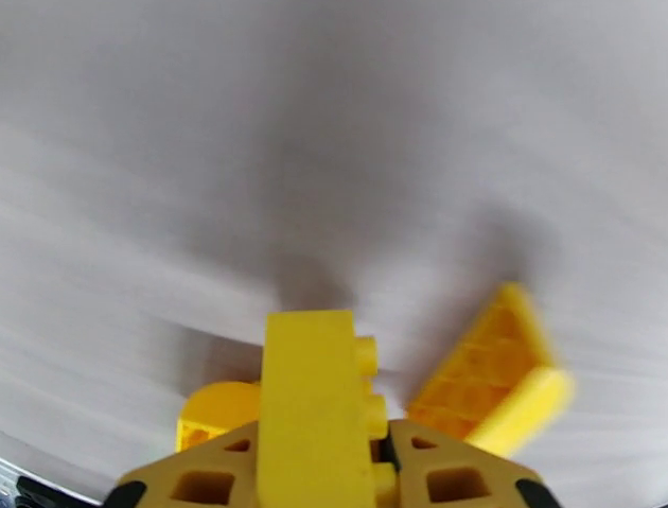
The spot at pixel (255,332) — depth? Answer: 123 millimetres
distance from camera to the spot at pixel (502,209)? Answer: 102 millimetres
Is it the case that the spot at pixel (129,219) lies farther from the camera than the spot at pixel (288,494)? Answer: yep
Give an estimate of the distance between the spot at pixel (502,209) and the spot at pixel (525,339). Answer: 33 millimetres
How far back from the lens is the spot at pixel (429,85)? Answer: 84 millimetres
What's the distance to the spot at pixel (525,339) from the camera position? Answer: 101 millimetres
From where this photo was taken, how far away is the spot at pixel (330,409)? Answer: 78 millimetres
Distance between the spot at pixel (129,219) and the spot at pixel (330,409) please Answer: 65 millimetres
